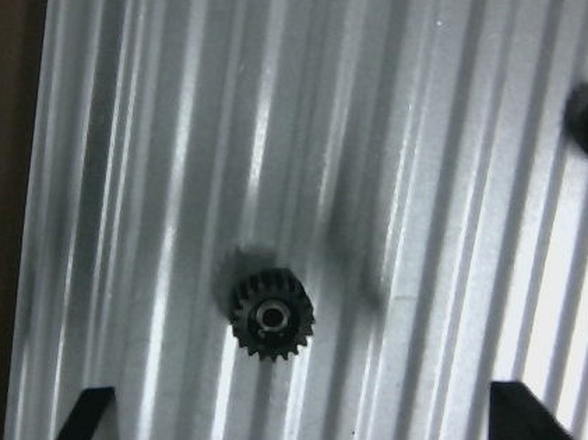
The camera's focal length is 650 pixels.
In this image, the depth of the small black toothed gear @ (271, 309) is roughly seventeen centimetres.
In the gripper's frame, the small black toothed gear @ (271, 309) sits relative to its pointing line, up or down, at two centimetres up.
